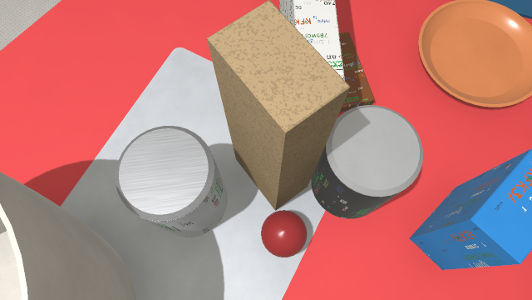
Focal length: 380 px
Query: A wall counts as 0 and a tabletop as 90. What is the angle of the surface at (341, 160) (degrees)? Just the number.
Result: 89
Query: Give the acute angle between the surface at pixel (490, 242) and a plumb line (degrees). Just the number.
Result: 1
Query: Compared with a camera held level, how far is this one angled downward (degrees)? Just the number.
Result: 71
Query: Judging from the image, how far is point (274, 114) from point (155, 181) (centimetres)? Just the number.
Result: 13.2
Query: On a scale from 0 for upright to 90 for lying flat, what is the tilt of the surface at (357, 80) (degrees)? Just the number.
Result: 90
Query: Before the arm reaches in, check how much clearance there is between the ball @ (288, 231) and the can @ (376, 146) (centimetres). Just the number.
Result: 2.7
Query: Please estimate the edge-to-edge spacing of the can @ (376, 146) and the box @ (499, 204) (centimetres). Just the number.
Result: 4.3
